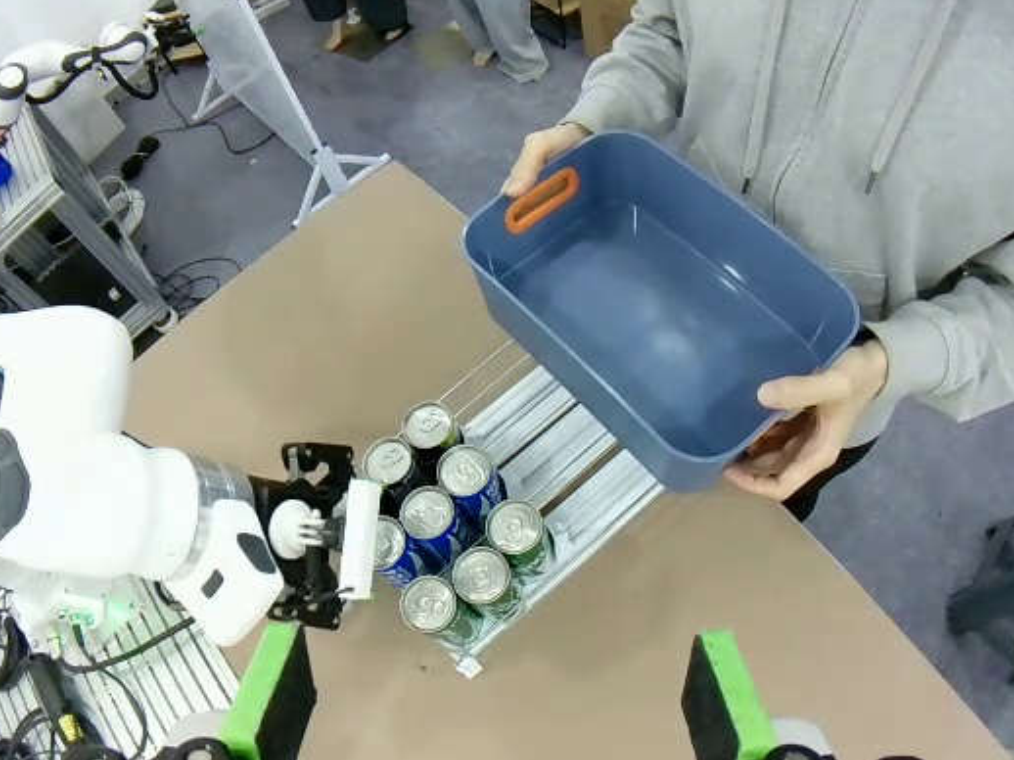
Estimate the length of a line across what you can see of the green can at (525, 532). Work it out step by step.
Physical size ≈ 4.7 cm
Opposite edges: (501, 553), (542, 519)
Apparent size = √((542 − 501)² + (553 − 519)²) = 53 px
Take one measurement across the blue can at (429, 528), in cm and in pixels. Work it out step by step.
Physical size ≈ 4.7 cm
Opposite edges: (414, 540), (455, 510)
Apparent size = √((455 − 414)² + (540 − 510)²) = 51 px
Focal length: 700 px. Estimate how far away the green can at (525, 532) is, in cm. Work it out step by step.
Distance = focal length × physical size / apparent size = 700 × 4.7 / 53 = 62.1 cm
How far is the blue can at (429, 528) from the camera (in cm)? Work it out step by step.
Distance = focal length × physical size / apparent size = 700 × 4.7 / 51 = 64.5 cm
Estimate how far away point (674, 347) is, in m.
0.577
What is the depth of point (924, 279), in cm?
50.0
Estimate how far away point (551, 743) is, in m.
0.680
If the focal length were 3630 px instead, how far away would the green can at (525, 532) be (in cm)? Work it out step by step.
Distance = focal length × physical size / apparent size = 3630 × 4.7 / 53 = 321.9 cm
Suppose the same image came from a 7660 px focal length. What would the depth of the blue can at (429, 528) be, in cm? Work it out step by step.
Distance = focal length × physical size / apparent size = 7660 × 4.7 / 51 = 705.9 cm
